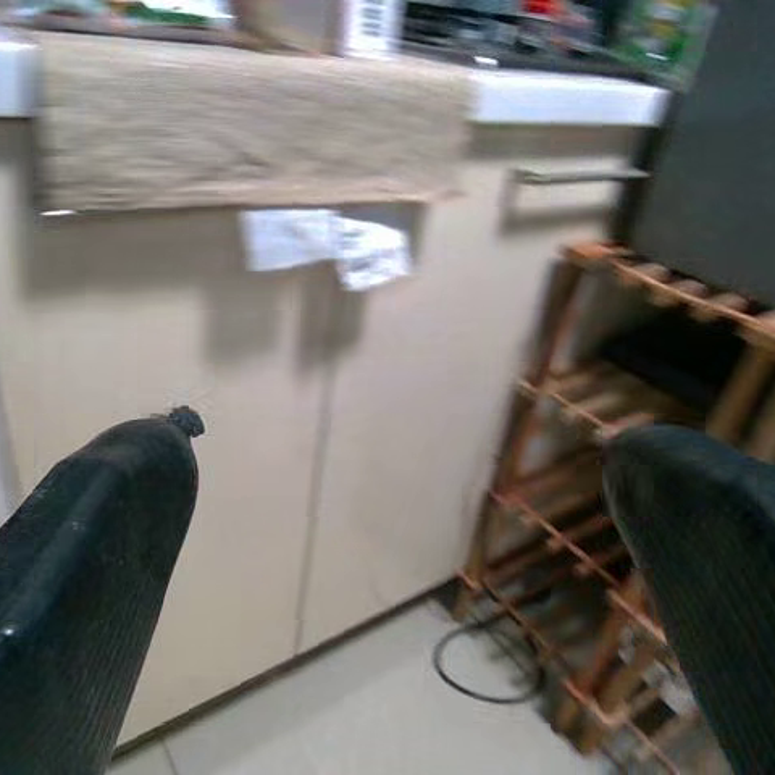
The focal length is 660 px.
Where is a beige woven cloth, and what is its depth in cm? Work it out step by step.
Location: (147, 121)
Endpoints: (243, 206), (251, 53)
Apparent size = √((251 − 243)² + (206 − 53)²) = 153 px
Actual size ≈ 9.5 cm
Distance = focal length × actual size ÷ apparent size = 660 × 9.5 ÷ 153 = 41.0 cm
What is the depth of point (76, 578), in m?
0.06
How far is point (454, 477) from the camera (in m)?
0.87
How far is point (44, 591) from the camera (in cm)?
5.9
